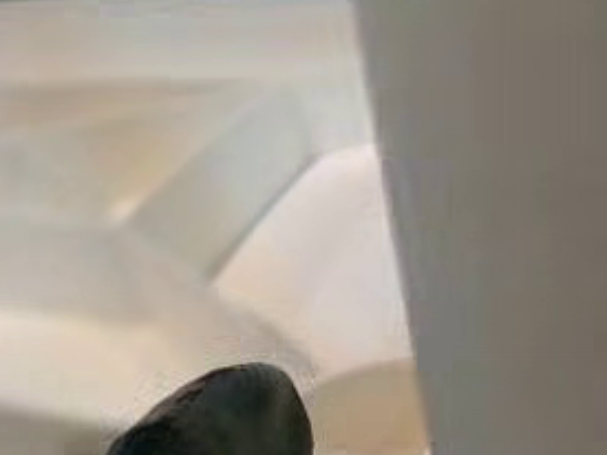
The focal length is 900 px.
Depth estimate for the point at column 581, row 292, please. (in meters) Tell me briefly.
Somewhere near 0.052m.
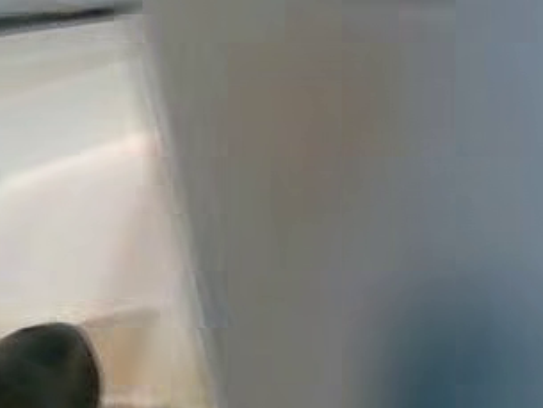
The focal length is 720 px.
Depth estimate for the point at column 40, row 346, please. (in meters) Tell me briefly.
Somewhere near 0.080m.
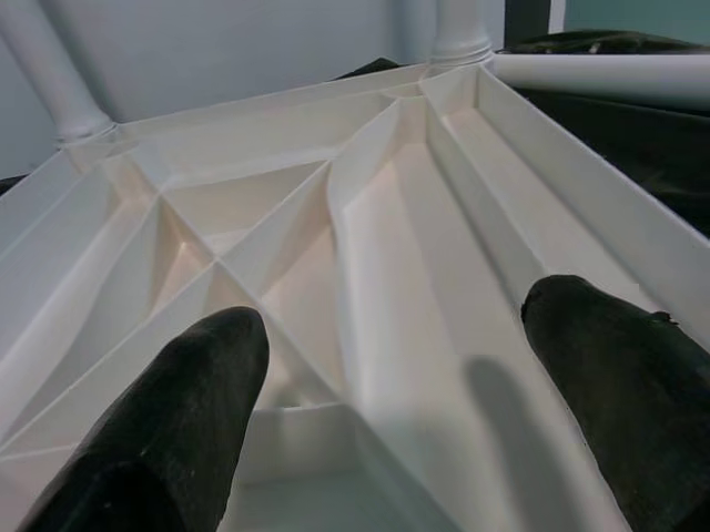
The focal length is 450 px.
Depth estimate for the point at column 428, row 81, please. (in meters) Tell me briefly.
Somewhere near 0.292m.
